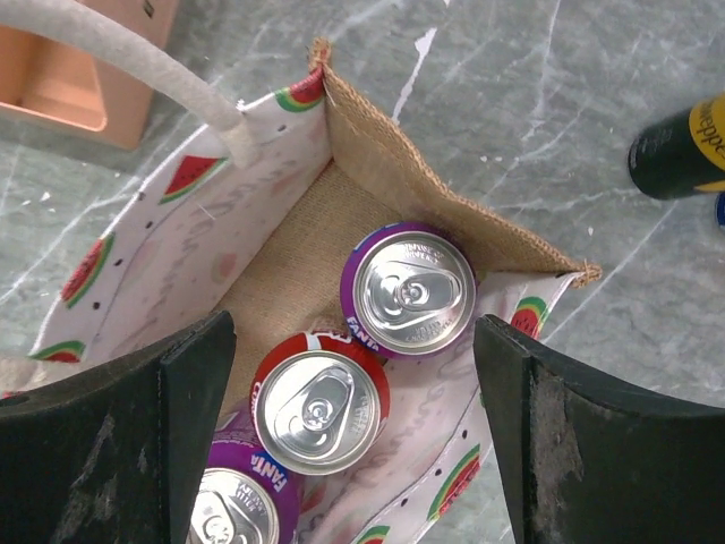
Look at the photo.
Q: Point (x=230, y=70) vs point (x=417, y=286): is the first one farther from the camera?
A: yep
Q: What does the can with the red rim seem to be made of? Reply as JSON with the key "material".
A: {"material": "metal"}
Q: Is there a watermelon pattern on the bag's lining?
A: Yes, watermelon slices
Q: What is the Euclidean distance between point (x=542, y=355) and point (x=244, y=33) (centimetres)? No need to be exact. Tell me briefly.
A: Going straight from point (x=542, y=355) to point (x=244, y=33) covers 30 centimeters.
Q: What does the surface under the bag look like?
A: Grey with white marble-like veins
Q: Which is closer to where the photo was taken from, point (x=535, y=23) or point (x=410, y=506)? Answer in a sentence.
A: Between point (x=410, y=506) and point (x=535, y=23), the nearer to the camera turns out to be point (x=410, y=506).
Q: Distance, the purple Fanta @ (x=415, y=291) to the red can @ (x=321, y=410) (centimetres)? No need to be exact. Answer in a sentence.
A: The segment joining the purple Fanta @ (x=415, y=291) and the red can @ (x=321, y=410) has a length of 7 centimeters.
